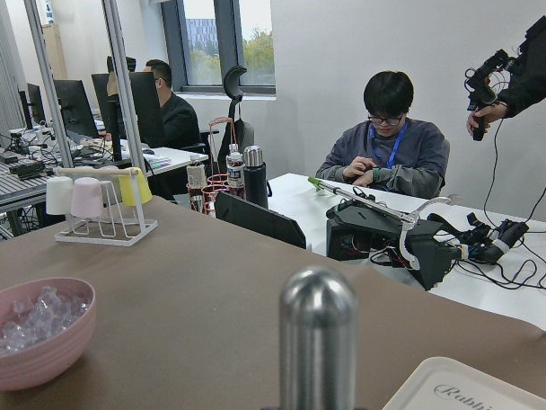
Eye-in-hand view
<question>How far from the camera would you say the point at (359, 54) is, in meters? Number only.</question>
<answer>2.842</answer>
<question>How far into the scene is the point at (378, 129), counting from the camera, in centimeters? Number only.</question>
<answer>186.6</answer>
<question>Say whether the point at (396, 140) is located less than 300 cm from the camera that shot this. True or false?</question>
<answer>True.</answer>
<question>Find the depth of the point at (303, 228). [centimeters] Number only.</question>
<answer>131.4</answer>
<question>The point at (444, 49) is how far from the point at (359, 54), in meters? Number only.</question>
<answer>0.591</answer>
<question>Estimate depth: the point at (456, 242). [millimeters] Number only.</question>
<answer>1083</answer>
